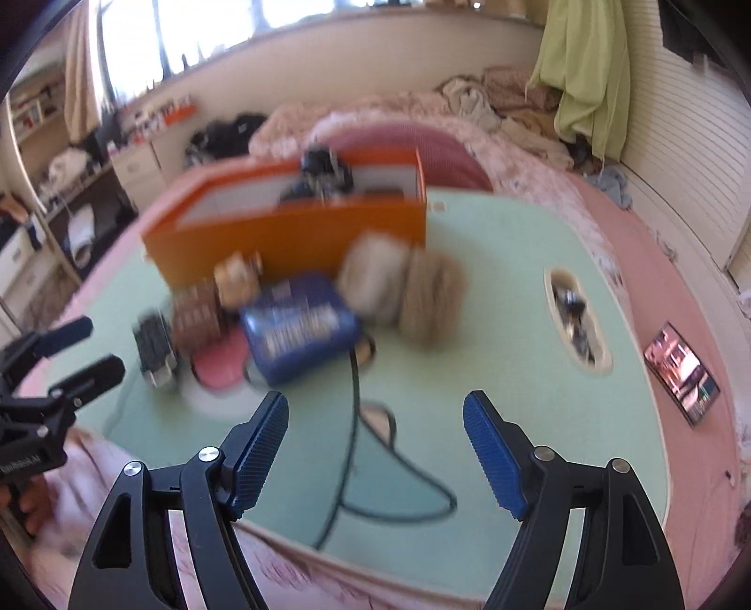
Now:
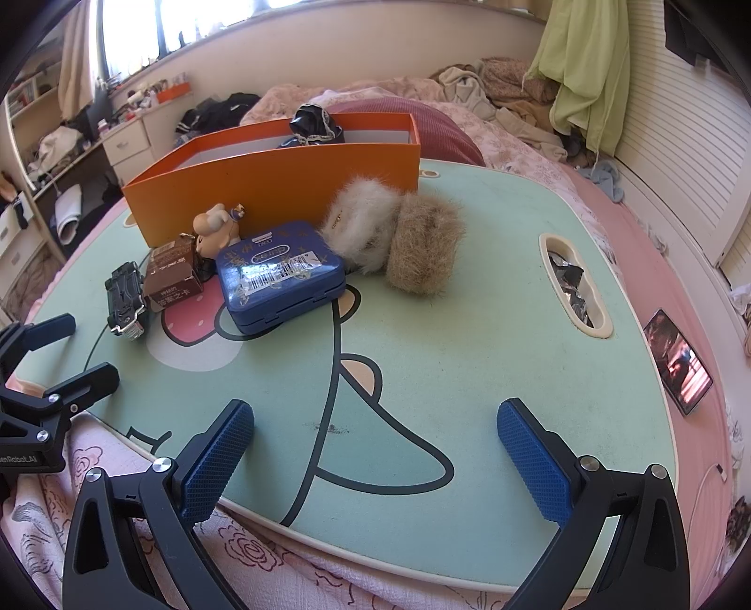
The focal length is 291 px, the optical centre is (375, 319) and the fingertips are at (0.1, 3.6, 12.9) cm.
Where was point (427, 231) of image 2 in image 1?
[434, 291]
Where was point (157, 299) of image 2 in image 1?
[184, 345]
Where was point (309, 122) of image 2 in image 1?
[318, 165]
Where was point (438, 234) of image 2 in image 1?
[444, 292]
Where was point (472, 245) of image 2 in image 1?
[479, 286]
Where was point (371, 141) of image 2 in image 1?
[380, 192]
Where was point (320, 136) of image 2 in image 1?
[330, 179]
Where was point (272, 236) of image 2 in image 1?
[291, 289]
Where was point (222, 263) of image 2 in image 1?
[245, 315]
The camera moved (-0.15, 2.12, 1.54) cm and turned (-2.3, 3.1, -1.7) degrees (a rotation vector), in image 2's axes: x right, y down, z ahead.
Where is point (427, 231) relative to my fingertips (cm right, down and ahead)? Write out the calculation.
Same point in image 1: (434, 291)
Lens distortion: too large to triangulate
Estimated depth ≈ 13.6 cm
Right of the camera ≈ 2.5 cm
Down from the camera ≈ -4.3 cm
From the fingertips = (right, down, depth) - fingertips = (2.5, -4.3, 13.6) - (0.1, 3.6, 12.9) = (2.4, -7.9, 0.7) cm
If I closed now, would that point be between the fingertips? no
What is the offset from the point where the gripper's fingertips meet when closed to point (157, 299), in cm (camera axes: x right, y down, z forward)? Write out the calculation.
Same point in image 1: (184, 345)
Lens distortion: too large to triangulate
Estimated depth ≈ 14.2 cm
Right of the camera ≈ -13.5 cm
Down from the camera ≈ -1.3 cm
From the fingertips = (right, down, depth) - fingertips = (-13.5, -1.3, 14.2) - (0.1, 3.6, 12.9) = (-13.6, -4.9, 1.3) cm
If I closed now, would that point be between the fingertips? no
